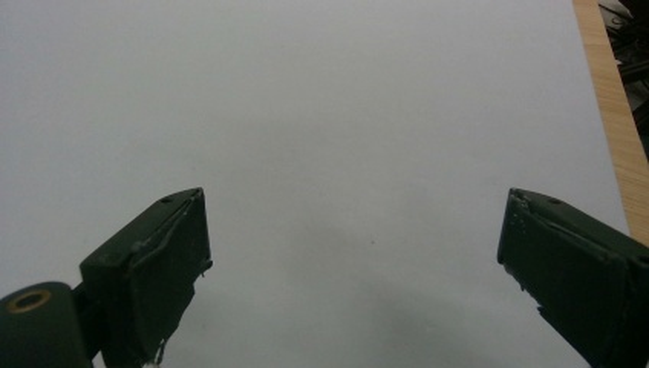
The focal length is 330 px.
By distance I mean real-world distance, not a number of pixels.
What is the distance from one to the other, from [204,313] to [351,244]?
0.067 metres

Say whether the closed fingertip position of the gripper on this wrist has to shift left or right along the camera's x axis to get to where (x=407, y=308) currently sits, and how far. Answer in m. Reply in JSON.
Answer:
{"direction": "right", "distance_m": 0.026}

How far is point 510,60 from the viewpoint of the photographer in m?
0.222

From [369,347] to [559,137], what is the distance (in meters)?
0.160

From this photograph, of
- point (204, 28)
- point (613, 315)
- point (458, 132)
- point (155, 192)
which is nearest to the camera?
point (613, 315)

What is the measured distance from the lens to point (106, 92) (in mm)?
187

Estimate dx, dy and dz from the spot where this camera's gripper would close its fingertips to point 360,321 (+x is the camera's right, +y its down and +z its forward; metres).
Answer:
(0.006, 0.049, 0.021)

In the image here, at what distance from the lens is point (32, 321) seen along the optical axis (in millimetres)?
53

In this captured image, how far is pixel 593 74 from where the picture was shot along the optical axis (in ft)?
0.799

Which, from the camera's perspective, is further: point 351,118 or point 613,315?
point 351,118

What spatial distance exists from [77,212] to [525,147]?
0.229m

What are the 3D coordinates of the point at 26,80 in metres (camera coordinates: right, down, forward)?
(-0.169, -0.059, 0.189)

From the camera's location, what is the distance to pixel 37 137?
16.9cm

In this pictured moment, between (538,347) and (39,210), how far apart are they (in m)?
0.221

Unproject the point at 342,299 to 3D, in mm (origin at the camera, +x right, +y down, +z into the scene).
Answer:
(8, 48, 138)

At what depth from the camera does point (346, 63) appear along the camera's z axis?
0.211 metres

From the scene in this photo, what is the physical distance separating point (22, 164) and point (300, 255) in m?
0.143

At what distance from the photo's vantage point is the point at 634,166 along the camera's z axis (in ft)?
0.662

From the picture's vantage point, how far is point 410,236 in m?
0.154

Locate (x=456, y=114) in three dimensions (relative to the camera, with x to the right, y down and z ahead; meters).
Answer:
(0.078, -0.040, 0.194)

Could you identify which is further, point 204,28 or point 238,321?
point 204,28

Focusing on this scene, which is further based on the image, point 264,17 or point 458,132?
point 264,17

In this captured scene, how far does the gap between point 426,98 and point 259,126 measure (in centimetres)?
10.0

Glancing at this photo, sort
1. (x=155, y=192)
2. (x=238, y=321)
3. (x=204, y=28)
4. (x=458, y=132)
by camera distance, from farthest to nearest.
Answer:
(x=204, y=28), (x=458, y=132), (x=155, y=192), (x=238, y=321)

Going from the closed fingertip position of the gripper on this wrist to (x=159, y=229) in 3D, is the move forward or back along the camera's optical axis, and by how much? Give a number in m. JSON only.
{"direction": "back", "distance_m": 0.041}

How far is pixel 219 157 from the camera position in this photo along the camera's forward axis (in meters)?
0.170

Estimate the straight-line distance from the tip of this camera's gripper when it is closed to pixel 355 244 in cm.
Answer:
4.4
